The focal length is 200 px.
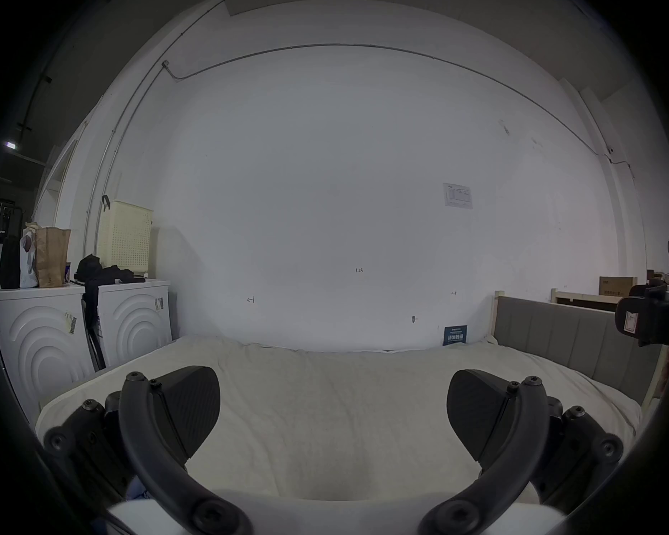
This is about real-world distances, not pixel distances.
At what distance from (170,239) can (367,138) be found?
1.582m

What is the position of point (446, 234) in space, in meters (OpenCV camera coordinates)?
(0.700, -0.206, 1.146)

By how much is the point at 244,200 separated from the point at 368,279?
0.917 m

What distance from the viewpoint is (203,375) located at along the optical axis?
66 mm

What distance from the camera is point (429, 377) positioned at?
724mm

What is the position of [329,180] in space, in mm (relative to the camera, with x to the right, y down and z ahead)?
(-29, -532, 1171)

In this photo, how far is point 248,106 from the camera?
119.8cm

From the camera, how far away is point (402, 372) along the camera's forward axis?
795mm

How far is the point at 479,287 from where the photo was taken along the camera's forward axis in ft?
3.704

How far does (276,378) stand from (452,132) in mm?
1900

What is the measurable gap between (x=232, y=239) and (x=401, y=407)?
1.245m

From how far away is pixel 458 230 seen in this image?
1.144 metres

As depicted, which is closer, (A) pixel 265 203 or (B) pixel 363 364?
(B) pixel 363 364

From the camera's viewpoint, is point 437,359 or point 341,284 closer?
point 437,359

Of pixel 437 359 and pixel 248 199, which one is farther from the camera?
pixel 248 199

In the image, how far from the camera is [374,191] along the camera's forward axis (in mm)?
1163

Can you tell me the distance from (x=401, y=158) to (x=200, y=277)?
1542 mm

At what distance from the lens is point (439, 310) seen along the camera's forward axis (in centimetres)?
113.4

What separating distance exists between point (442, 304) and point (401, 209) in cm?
64.1

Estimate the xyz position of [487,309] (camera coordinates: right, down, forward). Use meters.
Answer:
(1.043, 0.284, 1.121)

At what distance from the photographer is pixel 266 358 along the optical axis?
0.898 meters
